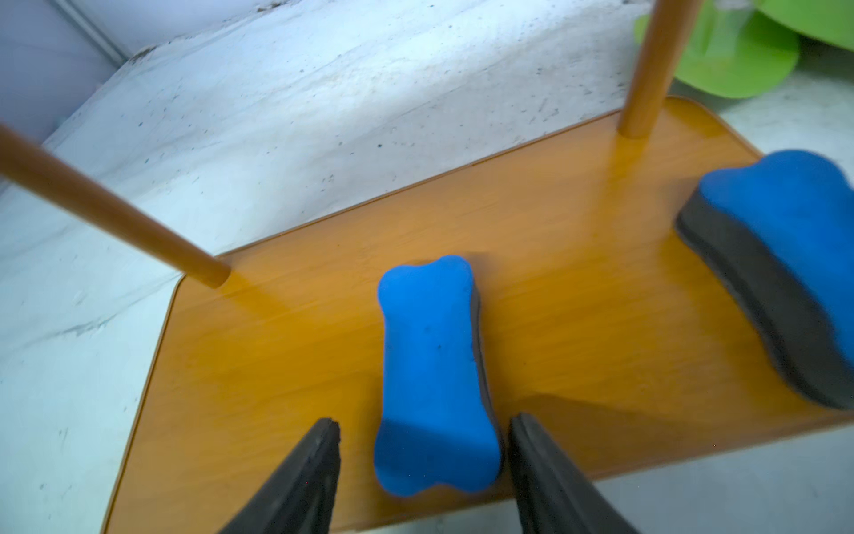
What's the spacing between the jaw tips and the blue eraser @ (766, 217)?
about 122 millimetres

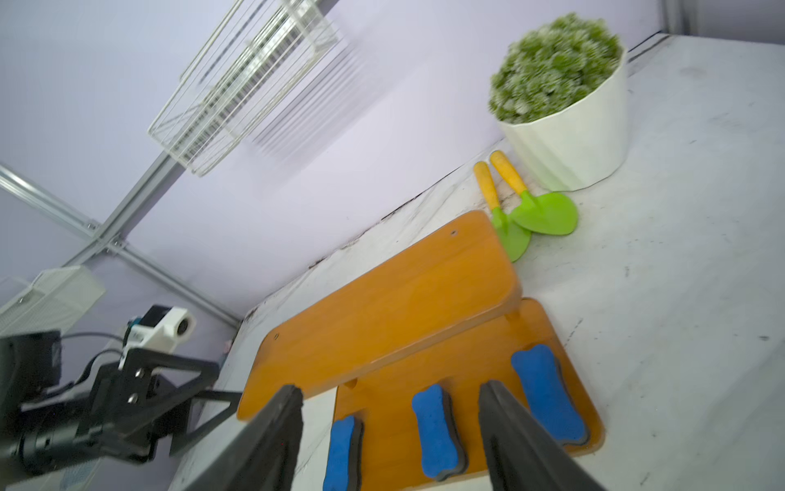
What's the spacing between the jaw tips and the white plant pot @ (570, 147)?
about 338 millimetres

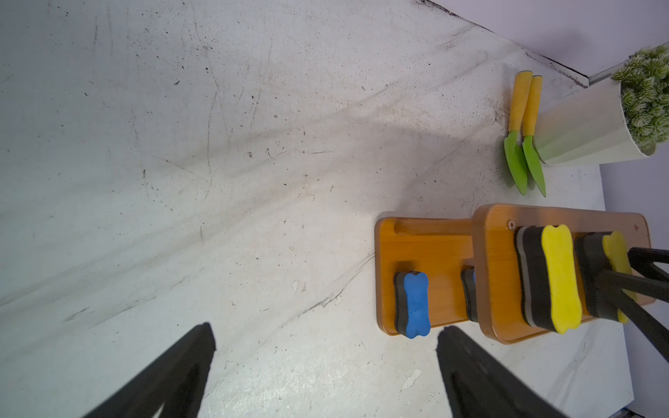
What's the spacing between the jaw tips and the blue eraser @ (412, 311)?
about 216 millimetres

